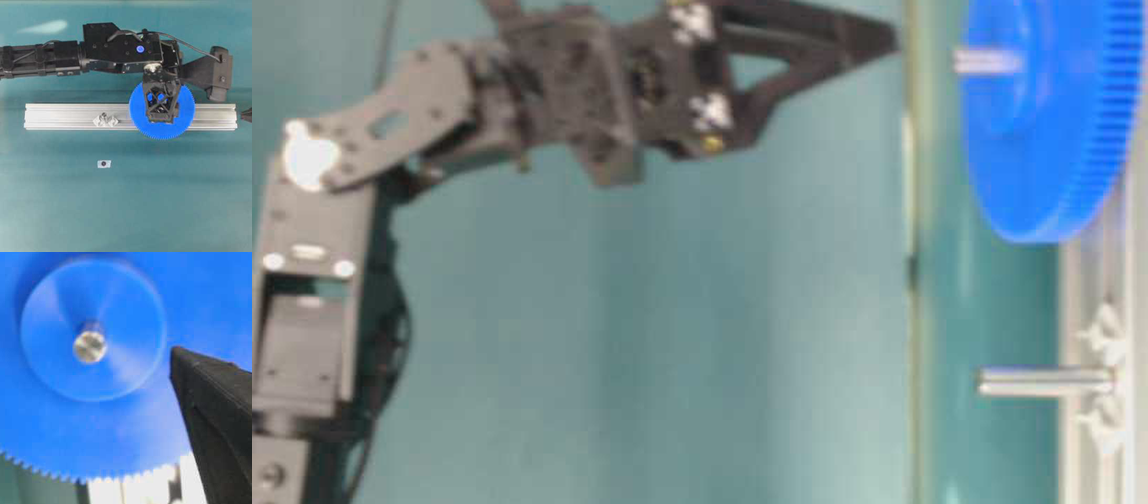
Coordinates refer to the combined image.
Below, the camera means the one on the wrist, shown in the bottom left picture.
The shaft at (89, 344) is at a depth of 8 inches.
